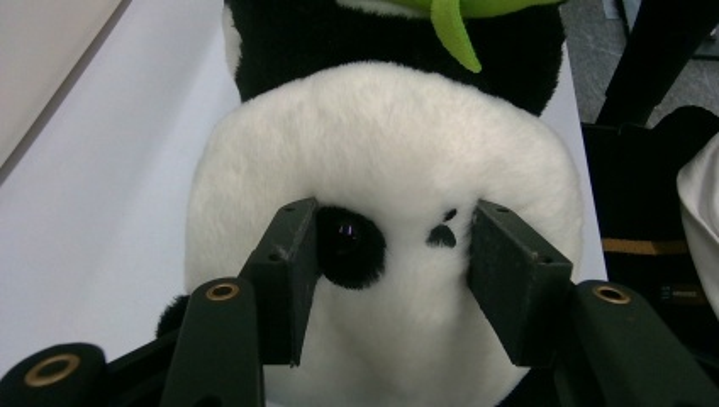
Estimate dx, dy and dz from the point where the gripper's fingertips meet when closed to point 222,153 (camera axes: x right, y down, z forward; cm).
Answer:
(-5.7, -2.5, 1.6)

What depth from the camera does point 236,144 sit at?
12.6cm

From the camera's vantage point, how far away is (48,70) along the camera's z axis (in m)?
0.237

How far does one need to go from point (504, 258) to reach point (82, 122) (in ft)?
0.907

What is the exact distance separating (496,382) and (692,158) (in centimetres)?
29.6

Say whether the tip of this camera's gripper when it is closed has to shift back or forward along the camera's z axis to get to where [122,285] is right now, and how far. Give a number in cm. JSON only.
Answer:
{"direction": "forward", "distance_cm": 7.9}

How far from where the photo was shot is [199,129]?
0.234 metres

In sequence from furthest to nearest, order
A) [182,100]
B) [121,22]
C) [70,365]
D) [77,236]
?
[121,22] → [182,100] → [77,236] → [70,365]

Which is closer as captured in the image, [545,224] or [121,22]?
[545,224]

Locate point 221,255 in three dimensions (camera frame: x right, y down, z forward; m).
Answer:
(-0.046, 0.017, 0.122)

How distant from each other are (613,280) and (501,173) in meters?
0.231

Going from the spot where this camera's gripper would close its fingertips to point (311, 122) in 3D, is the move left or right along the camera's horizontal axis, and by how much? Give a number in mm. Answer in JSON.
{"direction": "left", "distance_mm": 24}

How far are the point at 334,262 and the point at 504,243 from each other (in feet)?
0.168

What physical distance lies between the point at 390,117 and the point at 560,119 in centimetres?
16.8

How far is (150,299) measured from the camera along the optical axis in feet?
0.618

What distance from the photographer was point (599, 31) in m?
1.129

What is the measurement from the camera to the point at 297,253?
0.079 metres

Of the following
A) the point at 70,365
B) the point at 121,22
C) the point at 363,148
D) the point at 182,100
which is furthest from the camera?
the point at 121,22

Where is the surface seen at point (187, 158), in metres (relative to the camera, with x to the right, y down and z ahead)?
(-0.105, -0.028, 0.225)

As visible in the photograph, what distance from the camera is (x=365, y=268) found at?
11.0 centimetres

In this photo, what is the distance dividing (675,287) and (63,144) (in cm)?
42.3

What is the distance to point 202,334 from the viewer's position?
56 mm

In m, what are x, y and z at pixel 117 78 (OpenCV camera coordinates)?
(-0.170, -0.088, 0.257)

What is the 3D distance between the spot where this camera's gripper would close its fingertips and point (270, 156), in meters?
0.044

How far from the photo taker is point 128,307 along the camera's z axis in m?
0.187

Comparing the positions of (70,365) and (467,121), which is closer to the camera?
(70,365)

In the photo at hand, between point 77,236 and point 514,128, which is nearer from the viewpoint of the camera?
point 514,128
